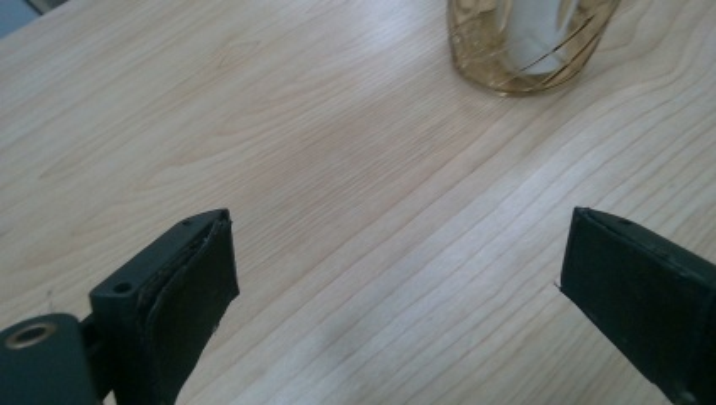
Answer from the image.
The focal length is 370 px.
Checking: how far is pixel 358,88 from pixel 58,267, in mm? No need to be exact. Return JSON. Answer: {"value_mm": 183}
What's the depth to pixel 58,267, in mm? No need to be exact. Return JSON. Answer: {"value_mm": 187}
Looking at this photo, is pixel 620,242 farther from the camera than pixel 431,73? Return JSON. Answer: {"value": false}
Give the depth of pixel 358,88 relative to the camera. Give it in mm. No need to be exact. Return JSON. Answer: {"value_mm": 203}
